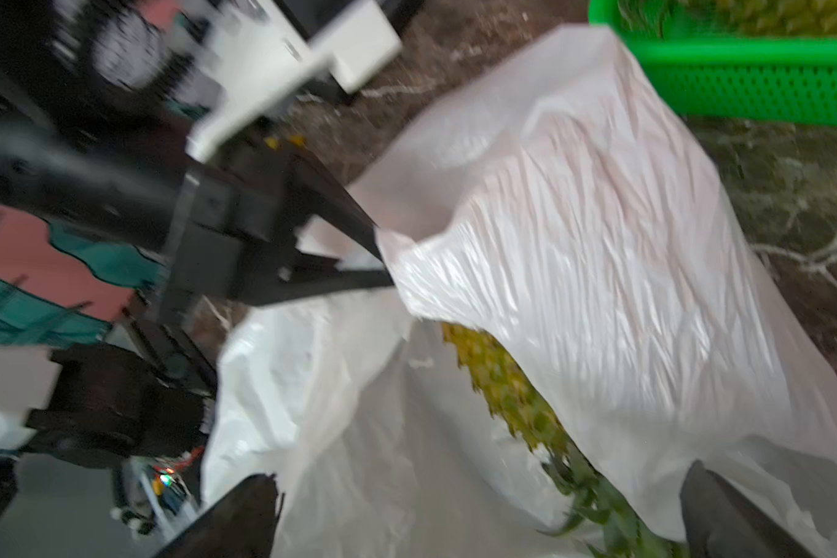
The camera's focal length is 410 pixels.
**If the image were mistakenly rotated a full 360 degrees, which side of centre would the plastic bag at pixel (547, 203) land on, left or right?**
right

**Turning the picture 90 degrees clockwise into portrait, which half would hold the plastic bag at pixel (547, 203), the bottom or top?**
bottom

